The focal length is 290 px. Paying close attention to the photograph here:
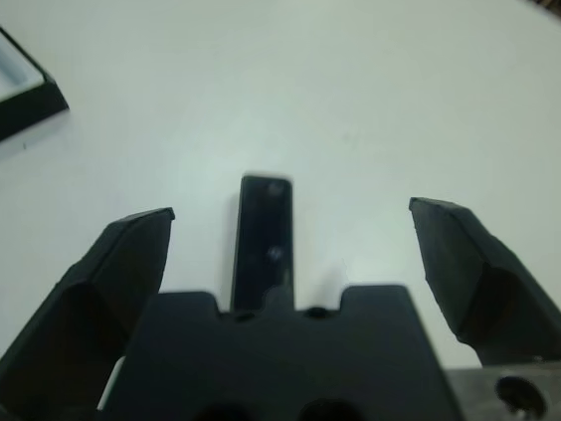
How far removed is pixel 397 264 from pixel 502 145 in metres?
0.148

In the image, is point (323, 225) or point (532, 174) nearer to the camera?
point (323, 225)

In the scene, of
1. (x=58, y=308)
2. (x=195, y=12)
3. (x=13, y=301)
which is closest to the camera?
(x=58, y=308)

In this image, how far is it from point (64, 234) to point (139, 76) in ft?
0.391

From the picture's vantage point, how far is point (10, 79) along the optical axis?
0.592 feet

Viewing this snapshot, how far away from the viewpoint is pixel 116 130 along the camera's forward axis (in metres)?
0.179

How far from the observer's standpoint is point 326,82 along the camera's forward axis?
0.759ft

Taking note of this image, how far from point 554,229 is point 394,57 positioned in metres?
0.184

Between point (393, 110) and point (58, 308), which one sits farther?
point (393, 110)

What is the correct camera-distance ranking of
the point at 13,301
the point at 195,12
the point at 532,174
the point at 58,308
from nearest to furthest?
the point at 58,308
the point at 13,301
the point at 532,174
the point at 195,12

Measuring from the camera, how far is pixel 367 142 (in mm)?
205

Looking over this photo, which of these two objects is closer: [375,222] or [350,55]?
[375,222]

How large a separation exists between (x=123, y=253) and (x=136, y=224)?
1.2 centimetres

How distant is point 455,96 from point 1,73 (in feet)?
1.065

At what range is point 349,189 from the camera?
18.3 centimetres

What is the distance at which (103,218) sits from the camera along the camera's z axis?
151 mm

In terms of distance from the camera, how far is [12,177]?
0.507 feet

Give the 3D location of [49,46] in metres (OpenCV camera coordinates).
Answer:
(-0.159, -0.113, 0.207)

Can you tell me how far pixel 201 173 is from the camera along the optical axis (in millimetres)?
173

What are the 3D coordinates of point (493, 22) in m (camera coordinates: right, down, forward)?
(0.241, -0.213, 0.330)

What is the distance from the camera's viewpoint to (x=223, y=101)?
0.205 m

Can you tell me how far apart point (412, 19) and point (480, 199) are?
0.704 ft

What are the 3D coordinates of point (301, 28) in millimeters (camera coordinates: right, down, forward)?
(19, -158, 262)
